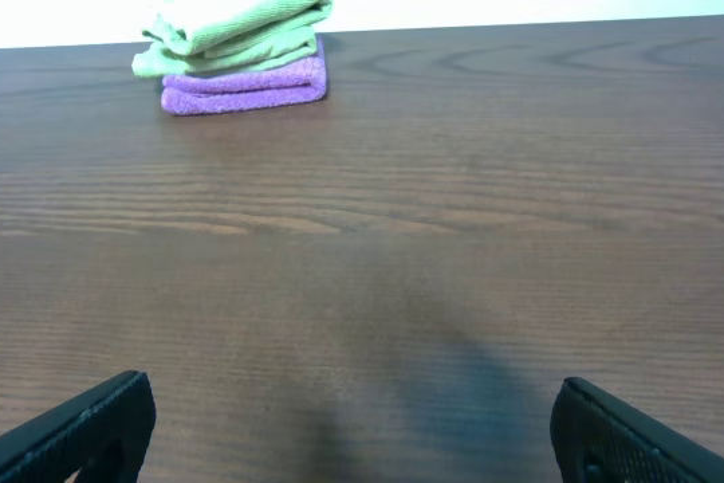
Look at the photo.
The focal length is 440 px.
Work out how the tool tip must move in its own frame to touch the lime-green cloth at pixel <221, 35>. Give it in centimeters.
11.0 to the left; 6.8 up; 34.2 forward
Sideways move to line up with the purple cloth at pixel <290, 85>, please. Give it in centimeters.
5.5 to the left
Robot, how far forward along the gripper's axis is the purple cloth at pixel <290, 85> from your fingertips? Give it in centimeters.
35.7
